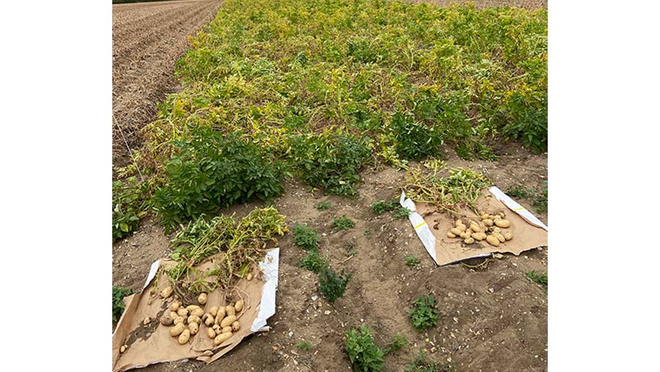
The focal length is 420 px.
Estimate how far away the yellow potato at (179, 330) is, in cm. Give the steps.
Opposite edges: (169, 334), (186, 325)
True size: about 12.1 cm
Size in the image = sqrt((186 - 169)^2 + (334 - 325)^2) = 19 px
Depth = focal length * true size / size in the image = 420 * 12.1 / 19 = 267.5 cm
